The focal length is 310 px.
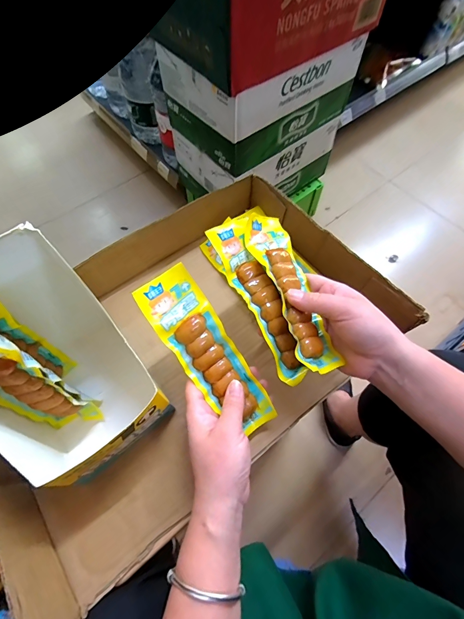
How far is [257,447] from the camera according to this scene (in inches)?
12.68

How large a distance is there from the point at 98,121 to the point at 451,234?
1404mm

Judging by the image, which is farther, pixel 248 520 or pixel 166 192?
pixel 166 192

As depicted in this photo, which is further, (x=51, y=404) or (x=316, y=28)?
(x=316, y=28)

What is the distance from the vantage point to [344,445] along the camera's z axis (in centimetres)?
73.5

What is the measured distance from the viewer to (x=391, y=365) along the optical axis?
270mm

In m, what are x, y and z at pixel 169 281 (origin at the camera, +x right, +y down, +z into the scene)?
(-0.060, -0.027, 0.299)

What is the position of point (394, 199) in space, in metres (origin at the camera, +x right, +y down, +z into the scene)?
(0.609, -0.409, 1.173)

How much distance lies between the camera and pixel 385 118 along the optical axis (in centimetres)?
149.0

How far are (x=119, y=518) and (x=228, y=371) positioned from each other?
0.171m

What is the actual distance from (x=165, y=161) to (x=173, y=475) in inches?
37.92

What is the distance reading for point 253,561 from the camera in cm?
42.5

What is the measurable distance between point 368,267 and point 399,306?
5.3cm

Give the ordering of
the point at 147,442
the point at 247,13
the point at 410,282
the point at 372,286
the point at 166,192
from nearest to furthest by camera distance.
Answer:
the point at 147,442, the point at 372,286, the point at 247,13, the point at 410,282, the point at 166,192

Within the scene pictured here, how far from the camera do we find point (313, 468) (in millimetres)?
728

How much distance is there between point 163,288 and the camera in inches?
11.69

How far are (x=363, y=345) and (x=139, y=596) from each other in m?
0.301

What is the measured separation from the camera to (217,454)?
0.830 feet

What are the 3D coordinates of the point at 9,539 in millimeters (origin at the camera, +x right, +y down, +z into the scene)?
(-175, 181, 247)

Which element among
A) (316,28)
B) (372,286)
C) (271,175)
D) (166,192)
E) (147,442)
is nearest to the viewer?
(147,442)

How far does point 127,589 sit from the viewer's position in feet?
0.923

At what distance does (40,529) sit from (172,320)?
22.2 centimetres

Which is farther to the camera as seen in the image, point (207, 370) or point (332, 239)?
point (332, 239)
